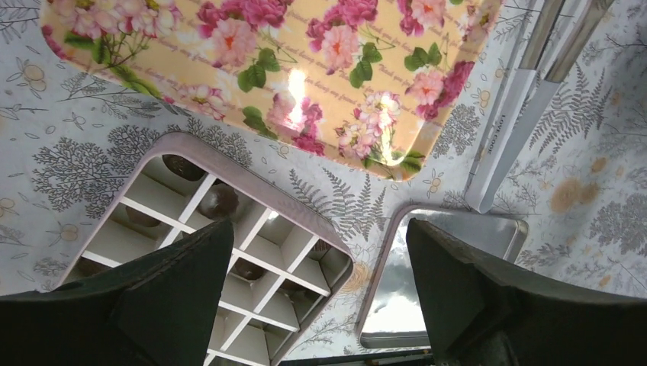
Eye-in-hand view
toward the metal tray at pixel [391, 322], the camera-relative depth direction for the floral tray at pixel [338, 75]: farther
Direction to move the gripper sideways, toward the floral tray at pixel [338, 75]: right.
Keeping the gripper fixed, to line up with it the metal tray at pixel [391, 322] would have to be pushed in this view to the left.
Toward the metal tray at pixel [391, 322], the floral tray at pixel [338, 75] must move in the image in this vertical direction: down.
